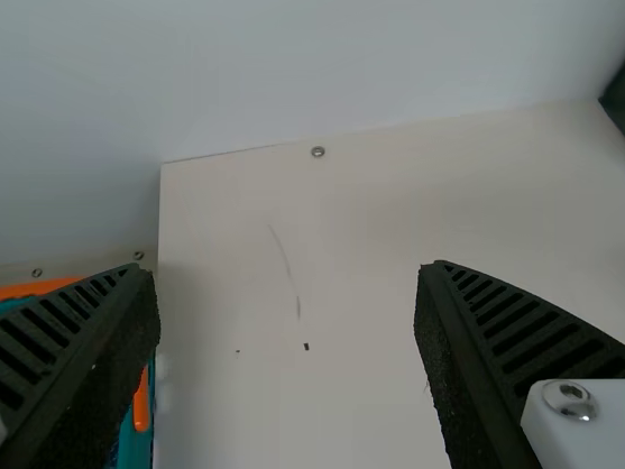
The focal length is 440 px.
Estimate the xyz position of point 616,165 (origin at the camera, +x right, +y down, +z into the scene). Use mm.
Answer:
(303, -69, 429)

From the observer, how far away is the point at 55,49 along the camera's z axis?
1.144 ft

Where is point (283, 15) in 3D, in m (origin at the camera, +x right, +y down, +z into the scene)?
(-0.023, -0.176, 0.350)

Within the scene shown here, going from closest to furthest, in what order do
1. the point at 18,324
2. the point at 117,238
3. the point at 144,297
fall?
the point at 18,324 < the point at 144,297 < the point at 117,238

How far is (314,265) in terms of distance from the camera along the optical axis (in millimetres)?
402

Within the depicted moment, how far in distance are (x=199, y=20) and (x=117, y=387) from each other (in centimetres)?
32.5

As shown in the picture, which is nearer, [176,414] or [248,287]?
[176,414]

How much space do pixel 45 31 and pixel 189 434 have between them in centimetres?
33.0

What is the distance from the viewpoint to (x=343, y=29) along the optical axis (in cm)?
36.8

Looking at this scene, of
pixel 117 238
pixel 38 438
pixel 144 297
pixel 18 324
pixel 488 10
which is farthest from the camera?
pixel 117 238

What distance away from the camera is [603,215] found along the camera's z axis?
0.404 m

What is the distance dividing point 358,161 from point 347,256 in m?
0.111

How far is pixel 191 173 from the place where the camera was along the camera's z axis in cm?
46.6

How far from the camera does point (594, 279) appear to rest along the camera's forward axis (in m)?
0.375

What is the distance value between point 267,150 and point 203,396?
0.833ft

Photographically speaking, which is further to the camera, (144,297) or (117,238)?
(117,238)

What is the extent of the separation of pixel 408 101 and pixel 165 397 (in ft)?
1.175

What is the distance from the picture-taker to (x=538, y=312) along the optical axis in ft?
0.297

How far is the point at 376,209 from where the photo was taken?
0.426 meters

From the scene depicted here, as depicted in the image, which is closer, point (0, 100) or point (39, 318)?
point (39, 318)

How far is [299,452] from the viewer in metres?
0.327

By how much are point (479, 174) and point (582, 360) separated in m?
0.384

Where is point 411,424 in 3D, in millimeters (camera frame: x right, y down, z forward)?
(75, 145, 331)
